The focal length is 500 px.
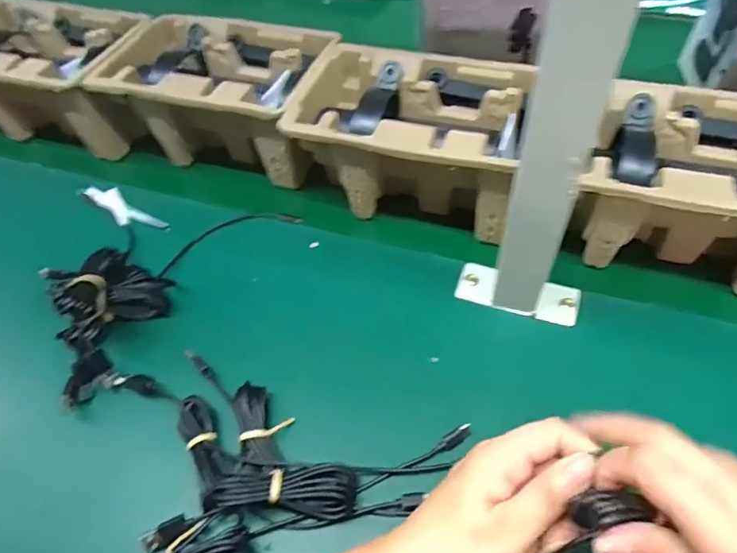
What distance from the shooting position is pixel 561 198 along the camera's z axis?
31.7cm

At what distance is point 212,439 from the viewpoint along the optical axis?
37.2 cm

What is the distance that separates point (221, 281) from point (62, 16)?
0.405m

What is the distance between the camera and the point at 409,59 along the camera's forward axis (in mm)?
491

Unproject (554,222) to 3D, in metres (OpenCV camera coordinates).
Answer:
(0.124, -0.036, 0.333)

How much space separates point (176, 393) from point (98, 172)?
15.34 inches

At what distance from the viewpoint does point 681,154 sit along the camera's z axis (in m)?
0.426

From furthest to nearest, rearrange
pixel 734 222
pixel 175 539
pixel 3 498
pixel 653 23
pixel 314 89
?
1. pixel 653 23
2. pixel 3 498
3. pixel 314 89
4. pixel 734 222
5. pixel 175 539

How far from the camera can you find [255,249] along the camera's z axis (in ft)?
1.558

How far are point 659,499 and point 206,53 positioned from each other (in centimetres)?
54.9

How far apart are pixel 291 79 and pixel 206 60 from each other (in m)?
0.116

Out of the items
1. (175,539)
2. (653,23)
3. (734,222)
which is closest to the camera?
(175,539)

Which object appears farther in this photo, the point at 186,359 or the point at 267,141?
the point at 267,141

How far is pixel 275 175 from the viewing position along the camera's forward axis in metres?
0.529

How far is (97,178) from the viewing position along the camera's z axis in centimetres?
64.6

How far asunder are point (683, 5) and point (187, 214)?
0.721 m

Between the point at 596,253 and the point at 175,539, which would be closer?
the point at 175,539

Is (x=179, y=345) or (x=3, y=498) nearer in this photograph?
(x=179, y=345)

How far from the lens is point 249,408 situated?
369 millimetres

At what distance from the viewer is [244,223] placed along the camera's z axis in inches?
19.64

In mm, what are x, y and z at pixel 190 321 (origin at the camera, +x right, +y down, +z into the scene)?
(-153, 39, 439)

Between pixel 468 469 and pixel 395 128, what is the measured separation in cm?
28.7

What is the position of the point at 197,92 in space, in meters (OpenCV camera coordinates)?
(-0.155, -0.166, 0.464)
